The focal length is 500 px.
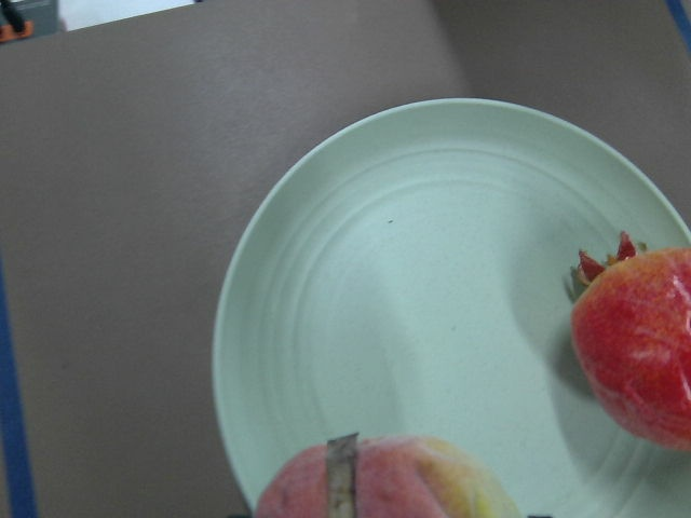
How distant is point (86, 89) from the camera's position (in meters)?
0.260

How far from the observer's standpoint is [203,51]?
0.890ft

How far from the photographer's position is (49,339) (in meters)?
0.230

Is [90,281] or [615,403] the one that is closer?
[615,403]

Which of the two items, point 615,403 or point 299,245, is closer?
point 615,403

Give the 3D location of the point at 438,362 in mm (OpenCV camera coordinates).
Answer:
(43, 49, 231)

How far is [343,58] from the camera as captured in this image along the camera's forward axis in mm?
277

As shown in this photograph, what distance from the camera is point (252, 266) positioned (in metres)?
0.231

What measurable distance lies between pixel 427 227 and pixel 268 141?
0.306ft

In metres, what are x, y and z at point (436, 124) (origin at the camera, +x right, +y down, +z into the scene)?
(0.046, -0.067, 0.250)

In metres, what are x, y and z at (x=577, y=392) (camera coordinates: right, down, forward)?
(0.107, 0.063, 0.231)

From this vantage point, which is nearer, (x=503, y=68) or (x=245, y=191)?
(x=245, y=191)

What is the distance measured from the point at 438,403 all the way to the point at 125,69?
0.233m

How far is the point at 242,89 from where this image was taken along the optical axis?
10.51 inches

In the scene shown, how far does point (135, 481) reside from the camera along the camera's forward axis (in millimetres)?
219

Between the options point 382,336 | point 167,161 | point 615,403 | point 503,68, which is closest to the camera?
point 615,403

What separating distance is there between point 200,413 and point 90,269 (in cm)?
8.8

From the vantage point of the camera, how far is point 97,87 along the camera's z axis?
0.854ft

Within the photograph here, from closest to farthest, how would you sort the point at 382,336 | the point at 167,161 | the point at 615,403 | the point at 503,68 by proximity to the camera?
the point at 615,403 < the point at 382,336 < the point at 167,161 < the point at 503,68

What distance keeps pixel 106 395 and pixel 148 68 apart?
16.8cm

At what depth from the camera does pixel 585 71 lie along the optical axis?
0.945 feet

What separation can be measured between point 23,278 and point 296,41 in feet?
0.609

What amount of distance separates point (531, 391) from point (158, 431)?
0.562 feet
